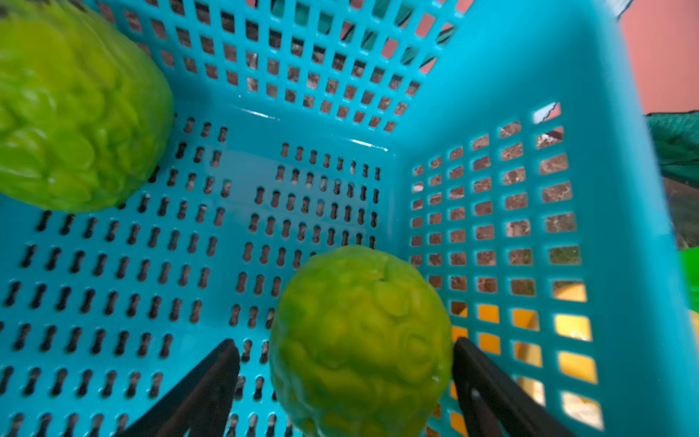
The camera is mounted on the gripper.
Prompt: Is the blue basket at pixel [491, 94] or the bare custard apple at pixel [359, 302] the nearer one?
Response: bare custard apple

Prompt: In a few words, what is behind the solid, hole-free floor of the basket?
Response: The floor isn't solid; it has slots.

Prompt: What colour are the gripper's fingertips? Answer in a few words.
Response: Black or dark grey

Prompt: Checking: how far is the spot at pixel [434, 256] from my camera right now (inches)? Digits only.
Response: 5.2

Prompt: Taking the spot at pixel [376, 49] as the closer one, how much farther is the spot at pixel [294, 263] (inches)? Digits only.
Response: 1.0

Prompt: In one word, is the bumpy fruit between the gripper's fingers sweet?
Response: Unknown

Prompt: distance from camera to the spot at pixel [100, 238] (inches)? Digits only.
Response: 4.6

